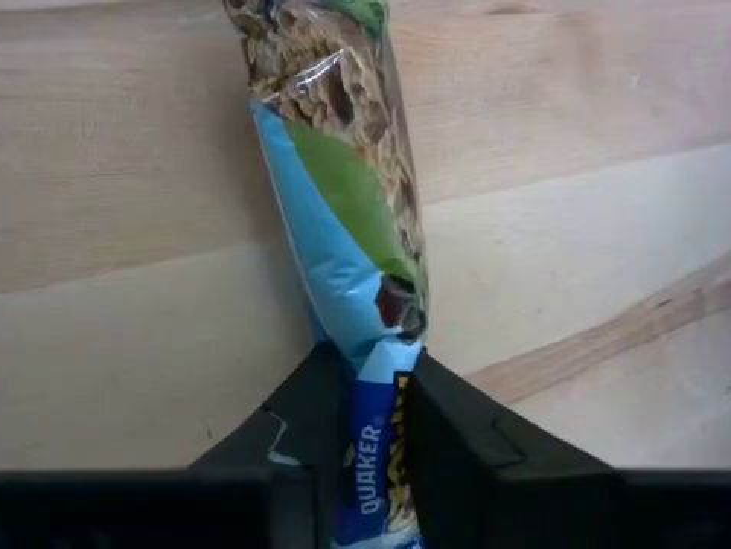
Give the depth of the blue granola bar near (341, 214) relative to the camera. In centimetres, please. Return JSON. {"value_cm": 8.4}
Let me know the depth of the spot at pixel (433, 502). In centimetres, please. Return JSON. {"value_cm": 7.9}
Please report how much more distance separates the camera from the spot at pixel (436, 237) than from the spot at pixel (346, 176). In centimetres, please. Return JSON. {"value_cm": 3.4}
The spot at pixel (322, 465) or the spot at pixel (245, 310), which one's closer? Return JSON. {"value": "spot at pixel (322, 465)"}
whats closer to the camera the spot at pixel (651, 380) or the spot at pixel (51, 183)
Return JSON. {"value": "spot at pixel (51, 183)"}
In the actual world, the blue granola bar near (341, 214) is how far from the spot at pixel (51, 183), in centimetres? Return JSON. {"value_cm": 5.2}
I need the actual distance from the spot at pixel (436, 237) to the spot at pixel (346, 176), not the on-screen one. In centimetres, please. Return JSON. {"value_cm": 4.0}
